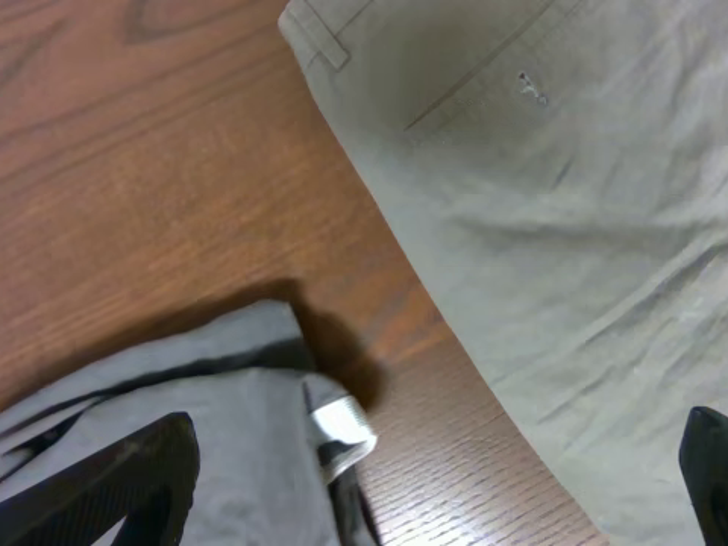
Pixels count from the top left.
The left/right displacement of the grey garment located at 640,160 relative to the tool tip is 104 mm to the right.
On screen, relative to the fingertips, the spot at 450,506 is lower.
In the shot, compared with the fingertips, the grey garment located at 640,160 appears higher.
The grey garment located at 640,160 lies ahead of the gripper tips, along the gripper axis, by 182 mm.
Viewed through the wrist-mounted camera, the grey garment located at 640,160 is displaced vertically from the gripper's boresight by 19 mm up.
